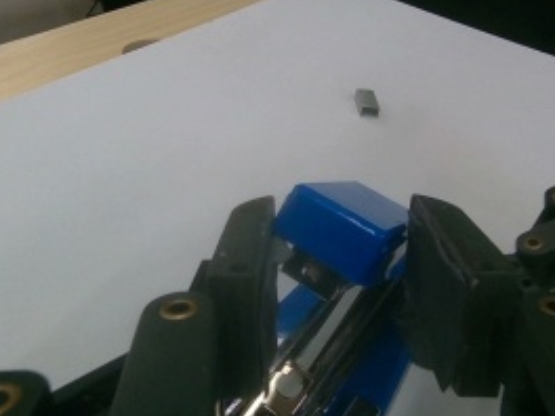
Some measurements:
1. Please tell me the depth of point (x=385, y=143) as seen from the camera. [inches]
Close to 11.5 inches.
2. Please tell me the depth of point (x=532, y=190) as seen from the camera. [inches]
Close to 10.9 inches.
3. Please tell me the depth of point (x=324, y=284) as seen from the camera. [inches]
Close to 3.9 inches.
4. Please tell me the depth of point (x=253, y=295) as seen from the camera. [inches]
Close to 2.9 inches.
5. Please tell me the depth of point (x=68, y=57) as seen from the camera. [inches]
Close to 14.0 inches.
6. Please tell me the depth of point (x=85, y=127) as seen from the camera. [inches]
Close to 10.4 inches.
